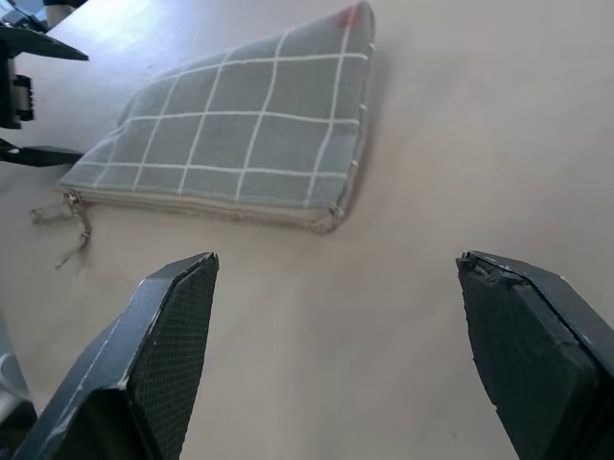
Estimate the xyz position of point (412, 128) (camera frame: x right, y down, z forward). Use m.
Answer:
(0.057, -0.052, 0.194)

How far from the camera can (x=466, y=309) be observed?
97mm

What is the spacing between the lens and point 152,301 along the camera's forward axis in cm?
7.0

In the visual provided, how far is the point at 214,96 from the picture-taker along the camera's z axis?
22.6 centimetres

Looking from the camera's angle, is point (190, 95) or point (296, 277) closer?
point (296, 277)

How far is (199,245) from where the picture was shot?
0.210 m

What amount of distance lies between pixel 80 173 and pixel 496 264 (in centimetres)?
26.9

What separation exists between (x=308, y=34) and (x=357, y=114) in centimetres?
6.1

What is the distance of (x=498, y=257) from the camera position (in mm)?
89

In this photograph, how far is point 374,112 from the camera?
0.213 m

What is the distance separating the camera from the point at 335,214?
0.167m

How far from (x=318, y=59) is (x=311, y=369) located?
0.153 metres

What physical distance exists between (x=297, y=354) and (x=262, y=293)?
35 millimetres

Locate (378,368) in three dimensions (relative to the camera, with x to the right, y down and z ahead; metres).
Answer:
(0.028, 0.050, 0.136)

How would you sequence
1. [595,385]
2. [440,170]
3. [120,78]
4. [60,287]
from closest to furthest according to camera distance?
[595,385]
[440,170]
[60,287]
[120,78]

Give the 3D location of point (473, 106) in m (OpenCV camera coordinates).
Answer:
(0.084, -0.061, 0.185)

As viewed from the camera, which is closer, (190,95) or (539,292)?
(539,292)

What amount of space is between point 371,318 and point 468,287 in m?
0.057

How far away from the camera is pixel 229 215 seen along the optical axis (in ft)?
0.674

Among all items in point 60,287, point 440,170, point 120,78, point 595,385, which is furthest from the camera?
point 120,78

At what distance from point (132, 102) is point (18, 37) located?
0.099 m

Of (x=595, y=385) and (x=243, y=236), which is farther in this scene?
(x=243, y=236)

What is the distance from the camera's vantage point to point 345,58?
191 millimetres
